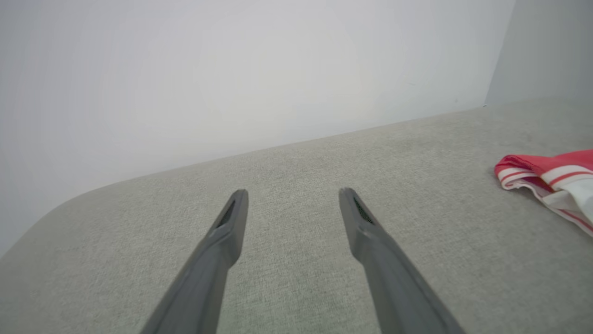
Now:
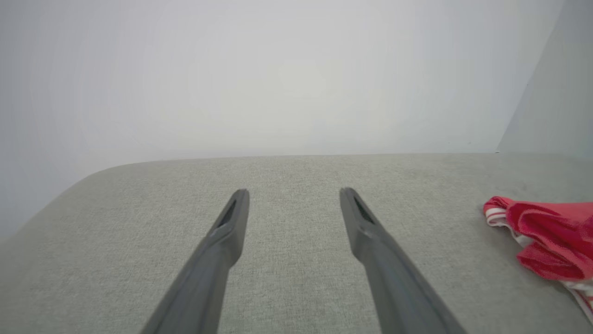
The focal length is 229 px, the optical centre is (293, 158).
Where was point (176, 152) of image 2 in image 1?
[145, 167]
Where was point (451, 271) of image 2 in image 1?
[475, 255]
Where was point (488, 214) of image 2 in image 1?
[502, 176]
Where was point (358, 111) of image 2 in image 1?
[335, 86]
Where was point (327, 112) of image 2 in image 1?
[303, 93]
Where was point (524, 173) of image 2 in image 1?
[523, 122]
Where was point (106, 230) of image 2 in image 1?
[59, 278]
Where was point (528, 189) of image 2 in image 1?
[533, 139]
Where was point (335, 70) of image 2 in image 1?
[302, 45]
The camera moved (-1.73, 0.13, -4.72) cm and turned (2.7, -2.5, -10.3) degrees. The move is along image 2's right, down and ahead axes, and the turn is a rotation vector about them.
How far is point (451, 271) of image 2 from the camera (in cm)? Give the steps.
In image 1: (475, 255)
Lens distortion: small
With the camera's turn undone = (475, 255) rotated by (-2.7, 2.5, 10.3) degrees = (474, 306)
Shift in y = 306 - 271 = 35 px
Pixels from centre = 306 - 158 = 148 px
Depth = (focal length · move down - pixels from centre · move ahead) / shift = (229 · 0.13 - 148 · (-4.72)) / 35 = (29.77 - (-698.56)) / 35 = 728.33 / 35 = 20.8 cm
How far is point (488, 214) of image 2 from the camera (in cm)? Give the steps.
In image 1: (502, 176)
Lens distortion: too large to triangulate
Depth by eye ≈ 25.9 cm
